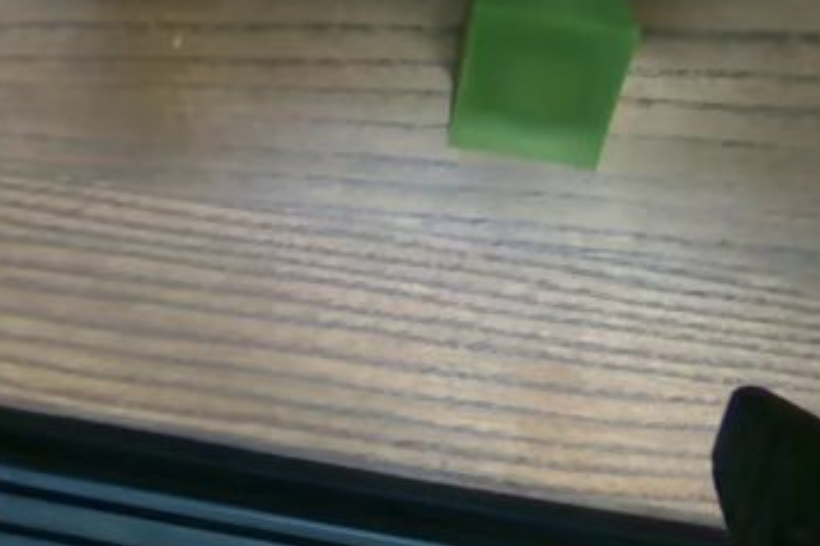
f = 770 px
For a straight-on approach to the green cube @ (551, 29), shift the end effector three centimetres to the right and four centimetres up.
